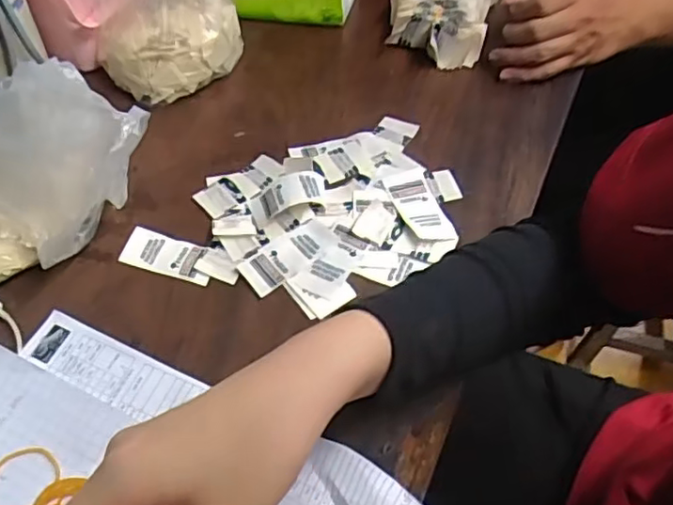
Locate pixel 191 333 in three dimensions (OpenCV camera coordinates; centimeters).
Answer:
(-10.5, 5.8, 43.6)

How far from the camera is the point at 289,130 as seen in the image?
590 millimetres

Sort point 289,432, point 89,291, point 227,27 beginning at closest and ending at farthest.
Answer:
point 289,432 < point 89,291 < point 227,27

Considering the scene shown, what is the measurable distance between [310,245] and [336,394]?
228 millimetres

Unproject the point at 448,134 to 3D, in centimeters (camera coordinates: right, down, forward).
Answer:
(9.8, -10.5, 57.3)

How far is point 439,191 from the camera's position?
1.742 feet

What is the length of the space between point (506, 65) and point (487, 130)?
0.261ft

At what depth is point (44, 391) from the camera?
37.0 cm

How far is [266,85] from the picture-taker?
24.89 inches

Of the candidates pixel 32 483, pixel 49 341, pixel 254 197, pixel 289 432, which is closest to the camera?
pixel 289 432

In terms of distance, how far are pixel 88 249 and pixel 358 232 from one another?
0.720 ft

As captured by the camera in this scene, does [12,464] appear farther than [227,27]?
No

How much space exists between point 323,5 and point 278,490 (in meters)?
0.564

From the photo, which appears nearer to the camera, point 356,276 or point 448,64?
point 356,276

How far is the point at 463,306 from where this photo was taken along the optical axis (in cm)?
33.7

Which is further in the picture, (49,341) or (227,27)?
(227,27)

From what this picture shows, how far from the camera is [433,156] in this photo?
55.5cm

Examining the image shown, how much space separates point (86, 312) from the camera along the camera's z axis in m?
0.457

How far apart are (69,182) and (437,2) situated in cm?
41.5

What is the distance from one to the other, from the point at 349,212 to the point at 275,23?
0.288 meters

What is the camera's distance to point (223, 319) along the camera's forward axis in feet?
1.451

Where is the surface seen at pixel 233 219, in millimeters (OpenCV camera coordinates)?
(-85, -27, 504)

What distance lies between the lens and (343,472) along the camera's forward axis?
0.355 meters
